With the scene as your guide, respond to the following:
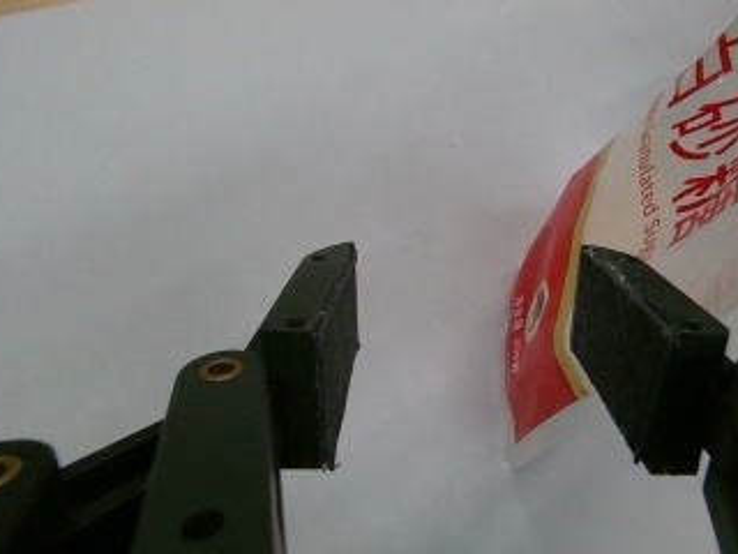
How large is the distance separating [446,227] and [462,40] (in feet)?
0.465

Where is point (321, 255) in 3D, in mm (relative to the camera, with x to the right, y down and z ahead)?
(-10, -5, 109)

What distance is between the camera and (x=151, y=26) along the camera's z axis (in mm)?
266

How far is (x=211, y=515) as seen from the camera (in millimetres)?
52

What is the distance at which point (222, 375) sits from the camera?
0.243ft

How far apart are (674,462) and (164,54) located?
10.81 inches

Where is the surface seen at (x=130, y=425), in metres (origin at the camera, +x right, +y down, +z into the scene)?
(-0.078, 0.049, 0.173)

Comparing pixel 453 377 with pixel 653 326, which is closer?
pixel 653 326

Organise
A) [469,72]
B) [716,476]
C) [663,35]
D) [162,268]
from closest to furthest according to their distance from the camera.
[716,476] → [162,268] → [469,72] → [663,35]

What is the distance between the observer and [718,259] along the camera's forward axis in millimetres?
84

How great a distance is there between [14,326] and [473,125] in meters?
0.218

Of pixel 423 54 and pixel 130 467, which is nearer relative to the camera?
pixel 130 467

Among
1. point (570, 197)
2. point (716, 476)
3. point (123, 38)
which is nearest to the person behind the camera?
point (716, 476)

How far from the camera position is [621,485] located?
0.179 m

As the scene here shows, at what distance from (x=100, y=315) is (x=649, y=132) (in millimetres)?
196

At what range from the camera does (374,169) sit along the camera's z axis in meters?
0.239

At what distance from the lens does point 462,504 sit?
0.559ft

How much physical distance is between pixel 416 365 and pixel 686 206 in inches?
4.34

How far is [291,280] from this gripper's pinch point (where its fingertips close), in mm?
38

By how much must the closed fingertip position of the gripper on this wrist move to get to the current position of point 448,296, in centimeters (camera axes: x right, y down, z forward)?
(1.3, 0.6, 10.0)

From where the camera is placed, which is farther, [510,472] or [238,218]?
[238,218]

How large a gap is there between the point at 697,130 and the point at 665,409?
9.2 cm

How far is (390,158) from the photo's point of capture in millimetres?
243

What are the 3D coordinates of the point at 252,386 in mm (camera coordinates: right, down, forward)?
(-16, 15, 70)

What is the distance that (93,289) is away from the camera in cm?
19.5

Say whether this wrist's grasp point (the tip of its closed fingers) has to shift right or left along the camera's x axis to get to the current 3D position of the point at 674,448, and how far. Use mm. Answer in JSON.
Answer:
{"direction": "right", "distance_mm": 27}

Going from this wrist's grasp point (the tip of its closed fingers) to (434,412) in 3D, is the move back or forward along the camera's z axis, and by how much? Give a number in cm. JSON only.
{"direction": "forward", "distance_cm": 7.5}
